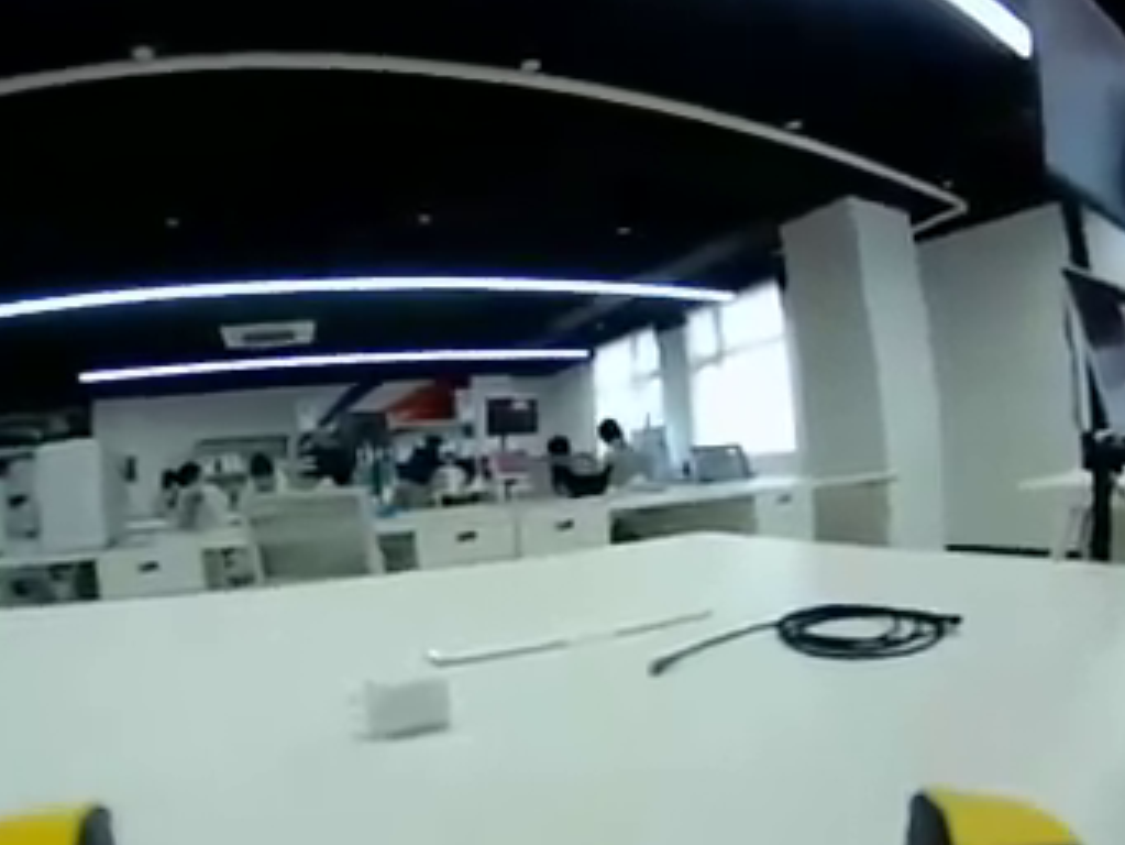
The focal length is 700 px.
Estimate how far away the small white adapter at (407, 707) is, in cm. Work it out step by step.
Physical span ≈ 5.5 cm
Edges: (364, 711), (450, 704)
Span in the image = √((450 − 364)² + (711 − 704)²) = 86 px
Distance = focal length × physical span / span in the image = 700 × 5.5 / 86 = 44.8 cm
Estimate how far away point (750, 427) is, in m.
5.912
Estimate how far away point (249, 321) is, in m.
5.269
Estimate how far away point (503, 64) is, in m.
2.637
